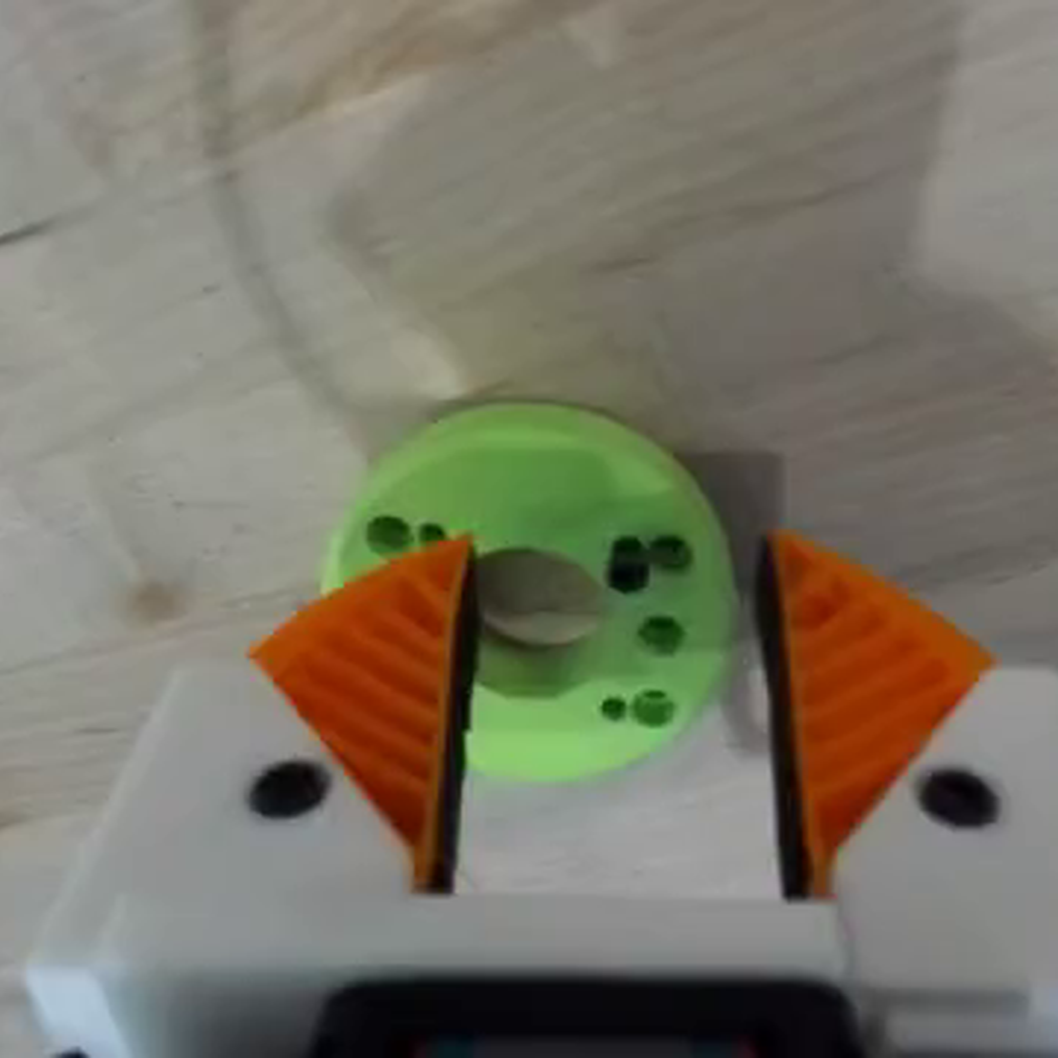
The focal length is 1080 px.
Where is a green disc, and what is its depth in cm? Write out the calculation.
Location: (583, 509)
Opposite edges: (421, 429), (675, 734)
Apparent span = √((675 − 421)² + (734 − 429)²) = 397 px
Real span ≈ 8.6 cm
Distance = focal length × real span / apparent span = 1080 × 8.6 / 397 = 23.4 cm
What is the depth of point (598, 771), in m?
0.27
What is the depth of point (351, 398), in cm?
22.7
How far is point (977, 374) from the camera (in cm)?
21.9
